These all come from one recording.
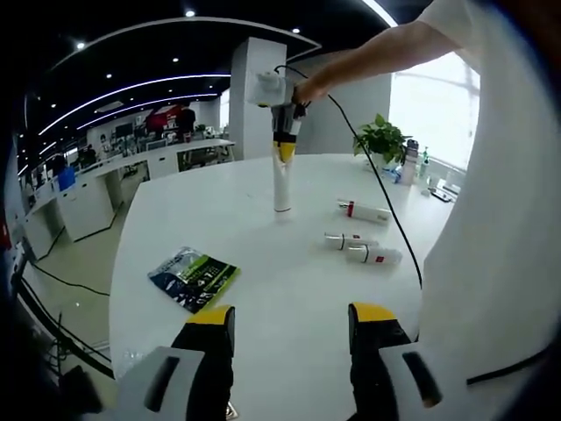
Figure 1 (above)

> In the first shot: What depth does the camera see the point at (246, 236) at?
40.9 cm
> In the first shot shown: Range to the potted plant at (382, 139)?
92.4 cm
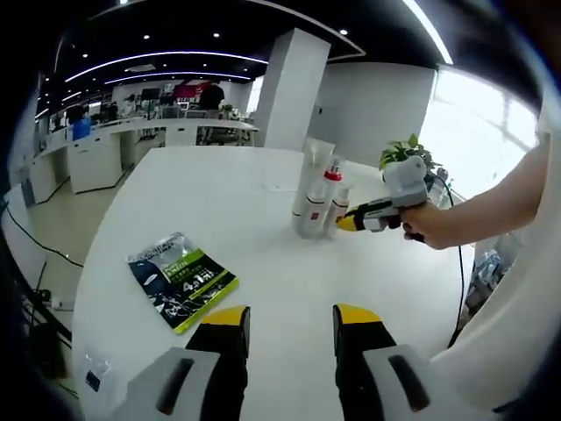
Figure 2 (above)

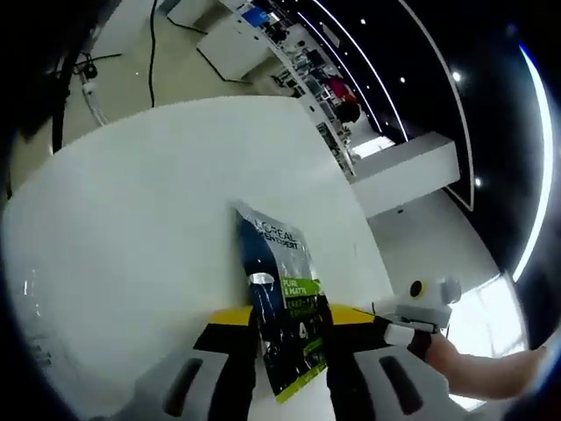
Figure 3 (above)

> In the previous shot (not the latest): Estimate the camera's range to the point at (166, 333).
15.0 cm
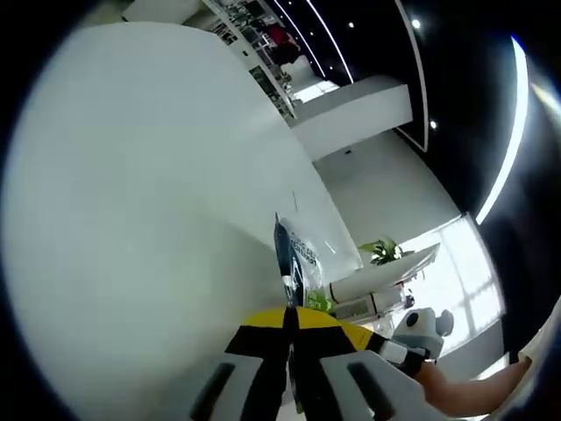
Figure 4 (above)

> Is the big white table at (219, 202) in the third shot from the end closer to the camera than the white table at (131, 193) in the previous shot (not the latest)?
no
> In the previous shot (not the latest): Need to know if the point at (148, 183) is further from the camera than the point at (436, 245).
no
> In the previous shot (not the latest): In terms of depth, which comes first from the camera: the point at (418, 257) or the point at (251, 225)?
the point at (251, 225)
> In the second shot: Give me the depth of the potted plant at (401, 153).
89.6 cm
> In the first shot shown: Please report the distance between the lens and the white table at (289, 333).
21.6 cm
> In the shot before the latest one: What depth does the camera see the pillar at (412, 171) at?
223.6 cm
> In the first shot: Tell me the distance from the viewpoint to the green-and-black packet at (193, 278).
28.3 cm
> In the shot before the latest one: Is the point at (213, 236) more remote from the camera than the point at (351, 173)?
no
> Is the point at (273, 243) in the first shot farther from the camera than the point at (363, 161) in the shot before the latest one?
no
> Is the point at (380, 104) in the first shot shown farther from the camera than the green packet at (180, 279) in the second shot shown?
yes
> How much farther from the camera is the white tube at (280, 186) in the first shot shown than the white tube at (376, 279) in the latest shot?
22.0 cm
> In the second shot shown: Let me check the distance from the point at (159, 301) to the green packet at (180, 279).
4.7 cm
